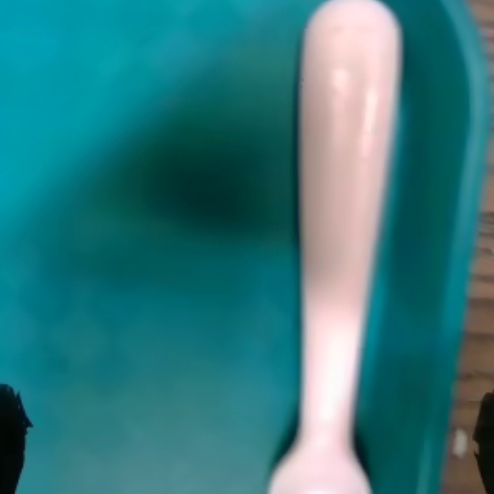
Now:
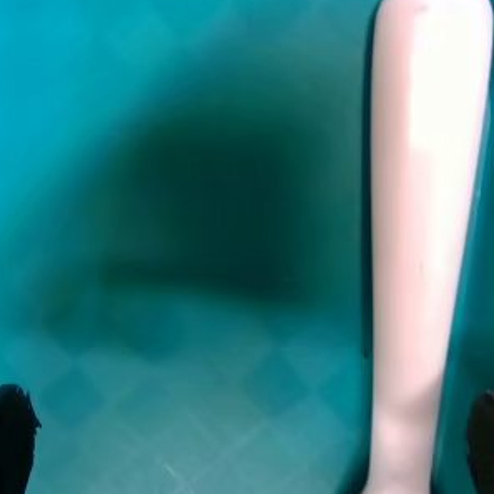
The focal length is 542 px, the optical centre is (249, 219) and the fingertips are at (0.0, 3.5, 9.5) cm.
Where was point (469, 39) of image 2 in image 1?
[381, 55]
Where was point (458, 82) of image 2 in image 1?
[370, 91]
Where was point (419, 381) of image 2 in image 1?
[342, 347]
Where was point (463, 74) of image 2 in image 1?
[374, 84]
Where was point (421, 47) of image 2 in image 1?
[340, 62]
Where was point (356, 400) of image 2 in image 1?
[290, 361]
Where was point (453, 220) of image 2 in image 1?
[367, 210]
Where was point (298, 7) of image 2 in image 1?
[240, 28]
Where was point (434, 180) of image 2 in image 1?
[352, 176]
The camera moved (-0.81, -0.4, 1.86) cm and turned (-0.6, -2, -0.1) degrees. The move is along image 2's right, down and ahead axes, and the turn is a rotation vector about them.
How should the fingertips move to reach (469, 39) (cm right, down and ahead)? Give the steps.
Same point in image 1: (381, 55)
Lens distortion: small
Without the rotation = (381, 55) rotated by (0.6, 2, 0.1) degrees = (402, 47)
Shift in x = 402 - 469 = -67 px
Pixels from centre = 402 - 249 = 153 px
Depth = (focal length * move right - pixels from centre * move ahead) / shift = (542 * (-0.81) - 153 * 1.86) / (-67) = (-439.02 - 284.58) / (-67) = -723.6 / (-67) = 10.8 cm
Right of the camera = (x - centre x) * depth / focal length = (469 - 249) * 10.8 / 542 = 4.4 cm
Down from the camera = (y - centre y) * depth / focal length = (39 - 219) * 10.8 / 542 = -3.6 cm
Offset = (right, down, depth) - fingertips = (4.4, -3.6, 10.8) - (0.0, 3.5, 9.5) = (4.4, -7.1, 1.3) cm
Between the fingers? no
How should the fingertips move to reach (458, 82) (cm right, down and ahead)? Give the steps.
Same point in image 1: (370, 91)
Lens distortion: small
Without the rotation = (370, 91) rotated by (0.6, 2, 0.1) degrees = (391, 84)
Shift in x = 391 - 458 = -67 px
Pixels from centre = 391 - 249 = 142 px
Depth = (focal length * move right - pixels from centre * move ahead) / shift = (542 * (-0.81) - 142 * 1.86) / (-67) = (-439.02 - 264.12) / (-67) = -703.14 / (-67) = 10.5 cm
Right of the camera = (x - centre x) * depth / focal length = (458 - 249) * 10.5 / 542 = 4.0 cm
Down from the camera = (y - centre y) * depth / focal length = (82 - 219) * 10.5 / 542 = -2.7 cm
Offset = (right, down, depth) - fingertips = (4.0, -2.7, 10.5) - (0.0, 3.5, 9.5) = (4.0, -6.2, 1.0) cm
Between the fingers? no
